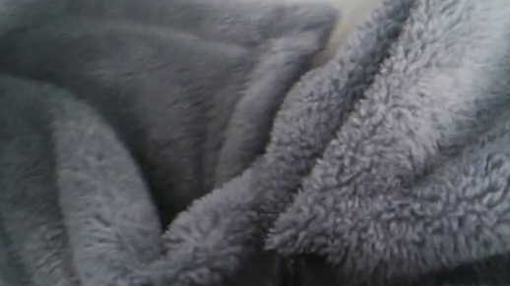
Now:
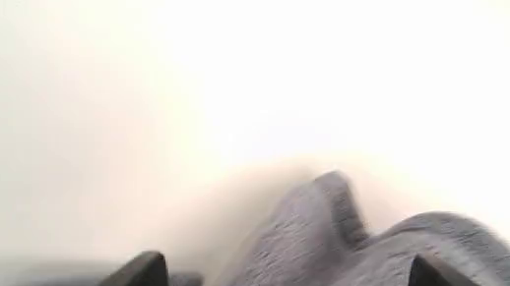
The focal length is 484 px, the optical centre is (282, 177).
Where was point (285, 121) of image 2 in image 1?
out of view
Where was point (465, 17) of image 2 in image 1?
out of view
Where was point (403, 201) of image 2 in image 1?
out of view
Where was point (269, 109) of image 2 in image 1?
out of view
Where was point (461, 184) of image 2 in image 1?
out of view
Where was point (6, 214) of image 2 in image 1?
out of view
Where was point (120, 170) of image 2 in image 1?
out of view
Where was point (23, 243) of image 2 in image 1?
out of view
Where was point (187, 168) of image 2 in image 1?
out of view
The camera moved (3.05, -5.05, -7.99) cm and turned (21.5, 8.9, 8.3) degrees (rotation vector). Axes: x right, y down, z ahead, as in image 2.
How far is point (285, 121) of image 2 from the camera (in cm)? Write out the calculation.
Match in image 1: out of view, so can't triangulate
Estimated depth ≈ 31.5 cm
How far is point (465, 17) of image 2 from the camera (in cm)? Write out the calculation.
Match in image 1: out of view, so can't triangulate
Estimated depth ≈ 36.3 cm
